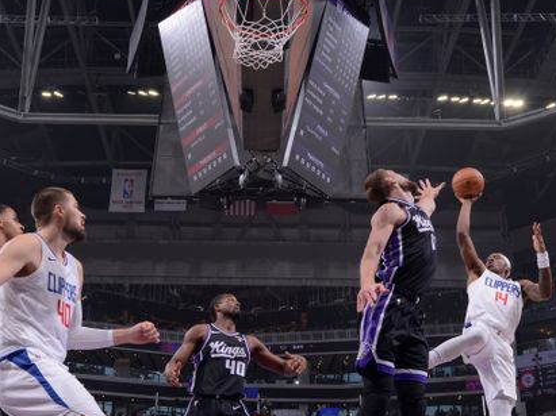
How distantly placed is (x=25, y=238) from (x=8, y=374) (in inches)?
26.0

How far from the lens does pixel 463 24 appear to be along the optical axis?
2377 cm

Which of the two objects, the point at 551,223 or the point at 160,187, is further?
the point at 551,223

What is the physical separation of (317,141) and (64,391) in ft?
32.7

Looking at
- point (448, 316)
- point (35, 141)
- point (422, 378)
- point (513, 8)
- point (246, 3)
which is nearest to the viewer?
point (422, 378)

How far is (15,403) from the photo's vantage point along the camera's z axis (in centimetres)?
338

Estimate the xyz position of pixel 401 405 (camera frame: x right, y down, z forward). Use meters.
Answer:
(0.82, 1.33, 4.88)

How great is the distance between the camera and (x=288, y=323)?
41327 mm

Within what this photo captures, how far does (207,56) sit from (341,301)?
2759cm

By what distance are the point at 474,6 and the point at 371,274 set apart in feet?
68.1

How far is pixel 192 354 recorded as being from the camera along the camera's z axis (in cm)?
647

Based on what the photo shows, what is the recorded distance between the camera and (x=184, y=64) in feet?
43.9

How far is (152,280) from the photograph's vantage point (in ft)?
107

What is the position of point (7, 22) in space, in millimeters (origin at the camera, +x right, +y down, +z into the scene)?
(-7221, -4941, 19855)

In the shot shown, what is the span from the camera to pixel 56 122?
17.5 m

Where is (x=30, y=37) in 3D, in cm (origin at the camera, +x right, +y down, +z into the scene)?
(-546, -375, 1639)

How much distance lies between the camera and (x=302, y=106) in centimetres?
1271

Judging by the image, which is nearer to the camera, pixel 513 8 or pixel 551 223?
pixel 513 8

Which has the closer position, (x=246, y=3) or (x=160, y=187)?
(x=246, y=3)

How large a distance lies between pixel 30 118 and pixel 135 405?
24.0 metres

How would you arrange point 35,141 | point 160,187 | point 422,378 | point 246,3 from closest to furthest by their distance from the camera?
1. point 422,378
2. point 246,3
3. point 160,187
4. point 35,141

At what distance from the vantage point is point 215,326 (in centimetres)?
651

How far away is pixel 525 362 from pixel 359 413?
96.4 feet
